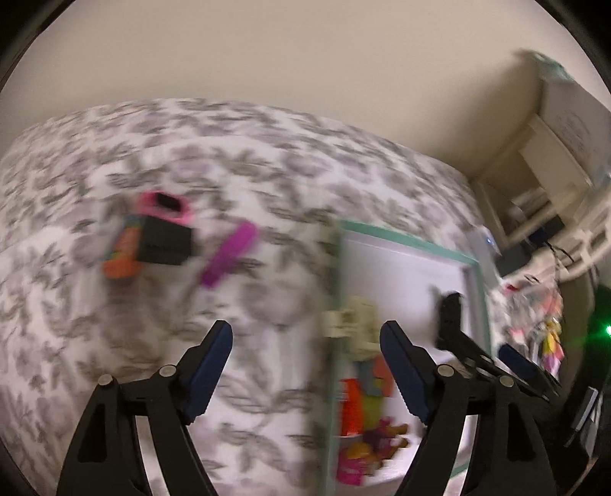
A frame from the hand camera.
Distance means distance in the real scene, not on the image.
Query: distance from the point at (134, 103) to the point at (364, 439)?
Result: 0.612 m
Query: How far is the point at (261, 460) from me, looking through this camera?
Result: 0.144 m
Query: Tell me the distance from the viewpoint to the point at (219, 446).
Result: 0.141 m
